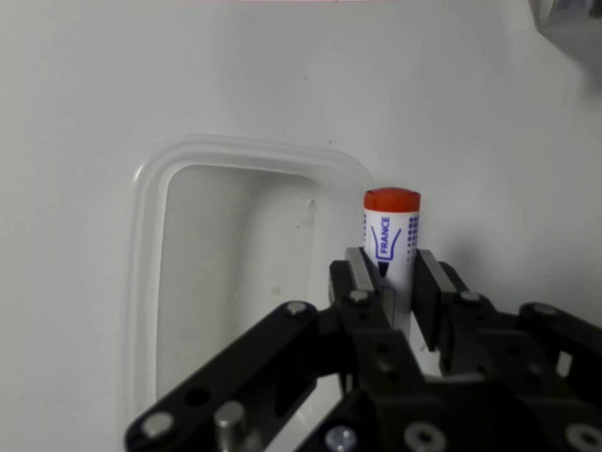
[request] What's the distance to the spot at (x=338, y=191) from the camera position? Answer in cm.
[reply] 26.2cm
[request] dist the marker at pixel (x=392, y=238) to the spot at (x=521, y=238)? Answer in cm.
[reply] 18.8cm
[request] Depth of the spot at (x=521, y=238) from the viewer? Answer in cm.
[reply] 30.6cm
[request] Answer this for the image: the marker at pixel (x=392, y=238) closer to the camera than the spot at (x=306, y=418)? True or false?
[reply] True
